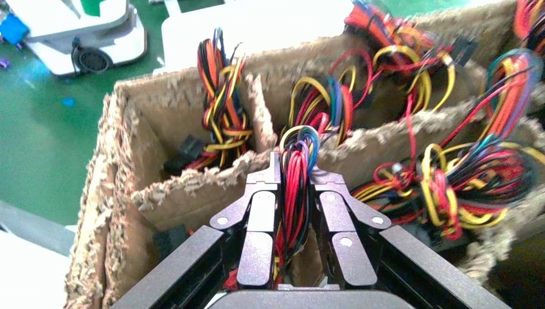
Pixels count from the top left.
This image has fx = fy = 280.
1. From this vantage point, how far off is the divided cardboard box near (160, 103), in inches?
9.4 in
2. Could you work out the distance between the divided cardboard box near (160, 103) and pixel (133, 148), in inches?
1.9 in
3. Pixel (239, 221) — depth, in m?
0.098 m
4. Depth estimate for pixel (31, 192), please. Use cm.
135.8 cm
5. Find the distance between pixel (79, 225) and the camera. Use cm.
15.7 cm
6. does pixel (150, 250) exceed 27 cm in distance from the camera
No
